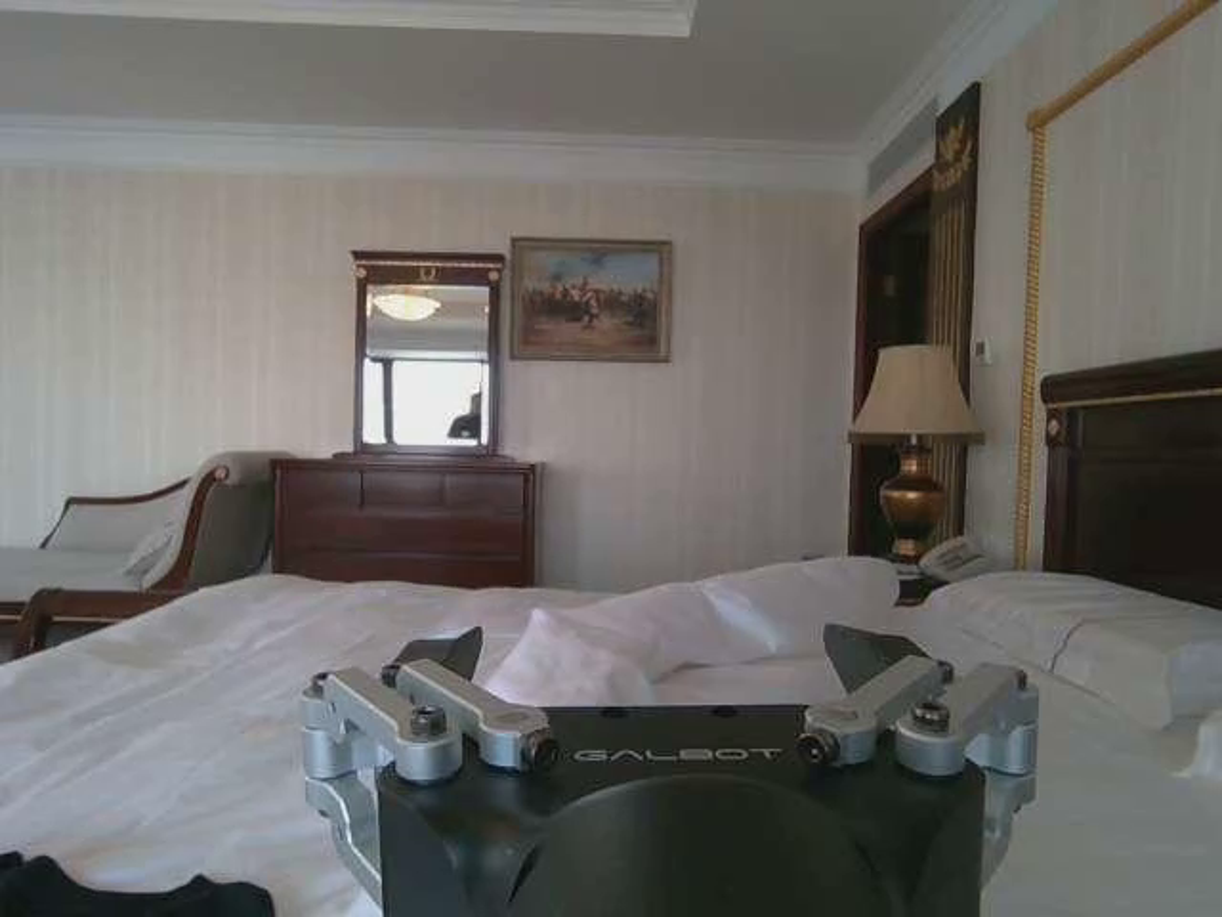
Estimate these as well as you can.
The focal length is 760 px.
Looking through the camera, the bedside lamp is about 2.41 m away.
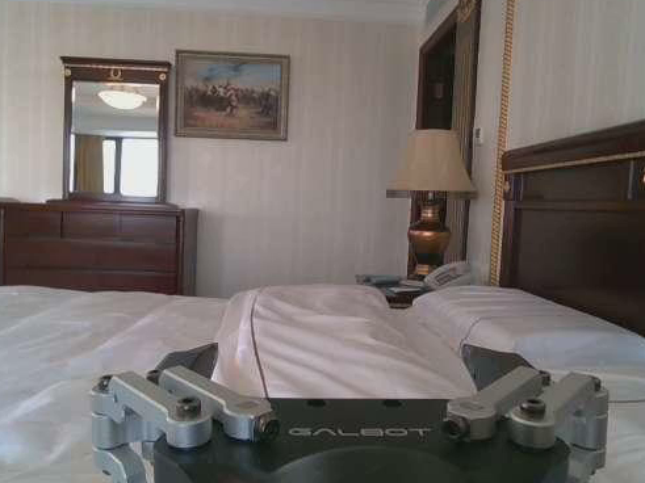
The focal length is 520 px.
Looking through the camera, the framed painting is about 3.63 m away.
